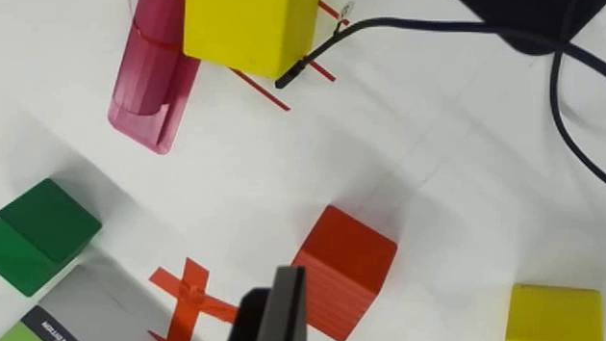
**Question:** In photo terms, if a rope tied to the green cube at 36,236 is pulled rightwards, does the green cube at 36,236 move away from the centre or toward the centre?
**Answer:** Toward the centre.

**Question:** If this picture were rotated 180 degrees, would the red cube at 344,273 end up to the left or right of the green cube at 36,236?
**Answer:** Left.

